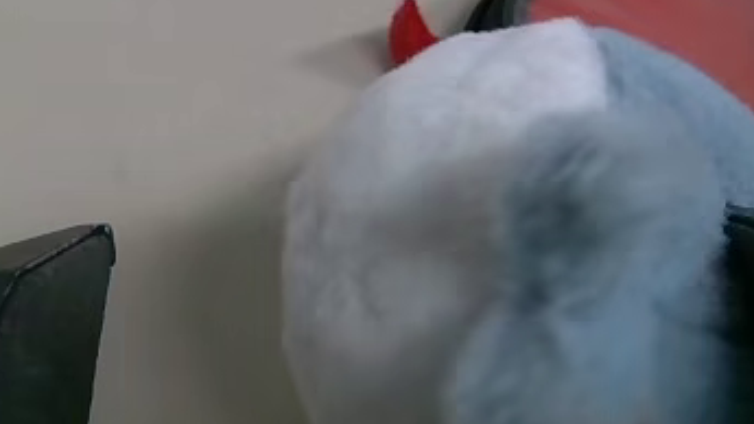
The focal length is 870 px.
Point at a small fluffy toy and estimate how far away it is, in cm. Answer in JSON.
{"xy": [519, 344], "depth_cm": 7.4}
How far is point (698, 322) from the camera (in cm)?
8.4
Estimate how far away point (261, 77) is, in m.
0.186
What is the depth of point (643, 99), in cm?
9.5
